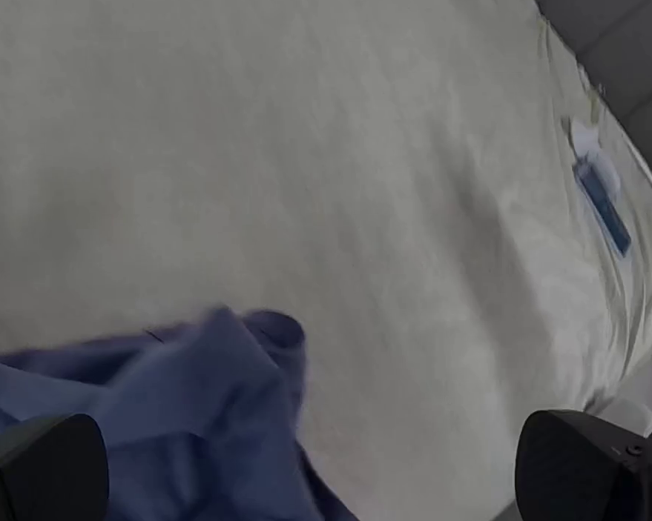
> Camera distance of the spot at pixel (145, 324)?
226 millimetres
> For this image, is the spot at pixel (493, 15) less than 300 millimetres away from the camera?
No
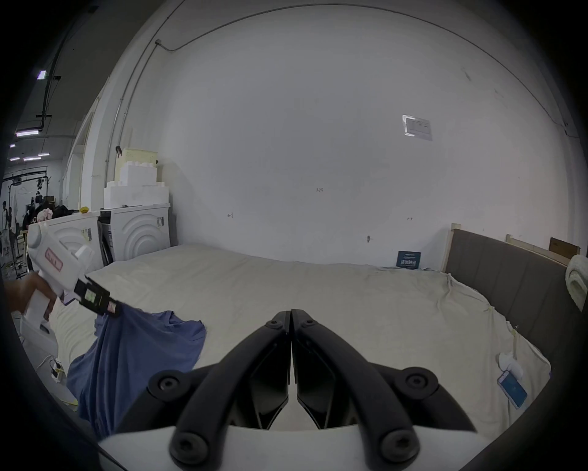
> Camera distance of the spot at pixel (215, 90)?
1083 millimetres
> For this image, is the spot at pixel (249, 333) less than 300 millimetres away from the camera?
No
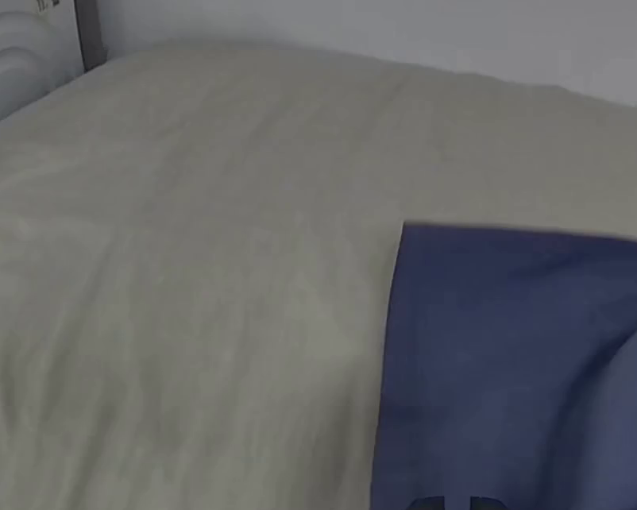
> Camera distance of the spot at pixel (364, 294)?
335 millimetres
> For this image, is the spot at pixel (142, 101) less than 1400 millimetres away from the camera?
Yes
